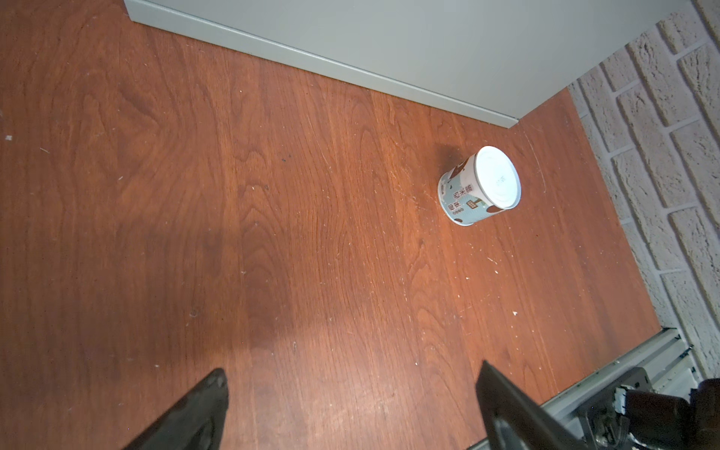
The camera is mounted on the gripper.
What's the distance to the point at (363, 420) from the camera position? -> about 22.6 cm
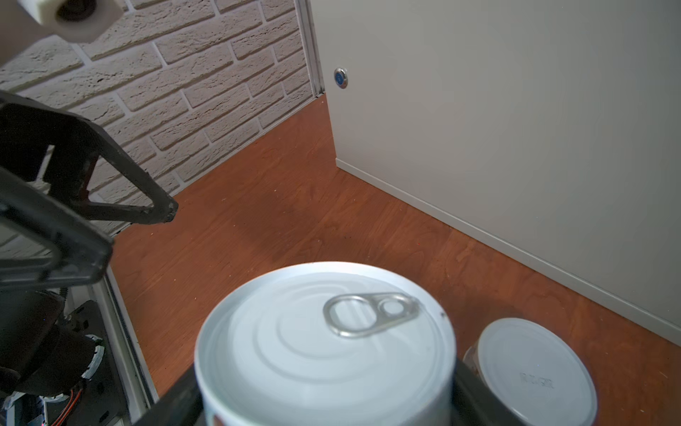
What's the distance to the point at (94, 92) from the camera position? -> about 44.7 cm
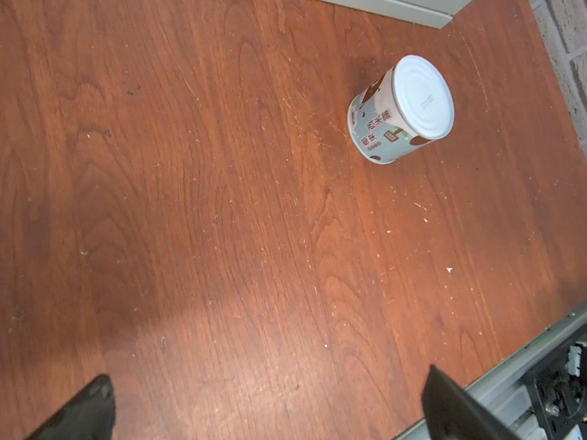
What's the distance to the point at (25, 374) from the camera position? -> about 16.6 cm
